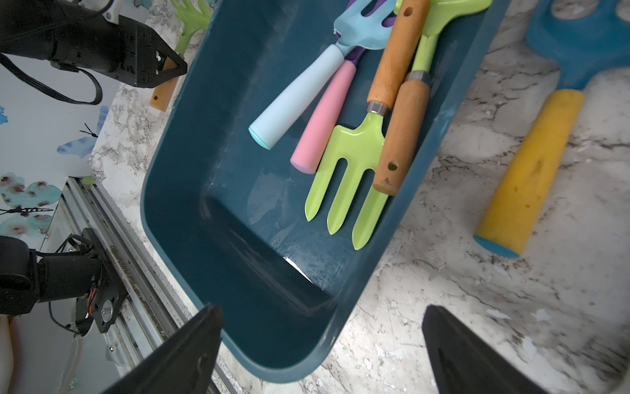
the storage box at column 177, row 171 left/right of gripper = left
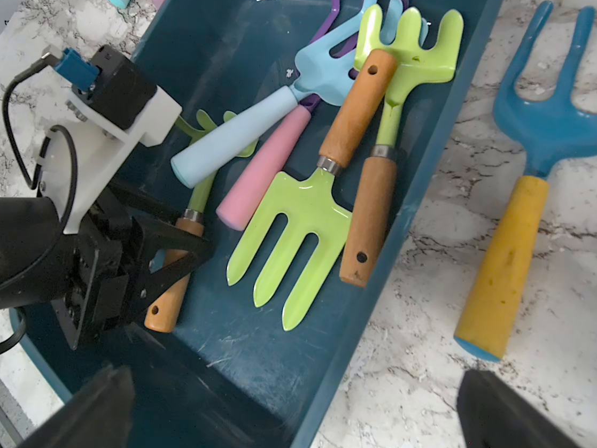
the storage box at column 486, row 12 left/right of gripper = right
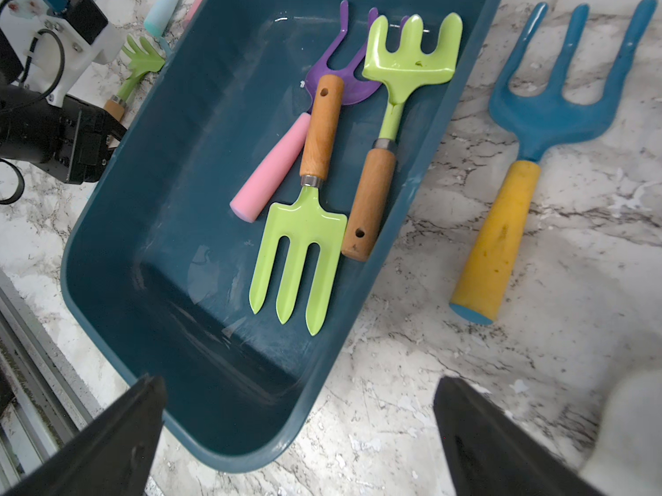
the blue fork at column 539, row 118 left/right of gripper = right
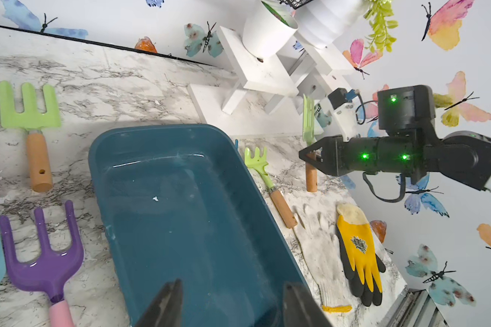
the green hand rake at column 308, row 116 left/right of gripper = right
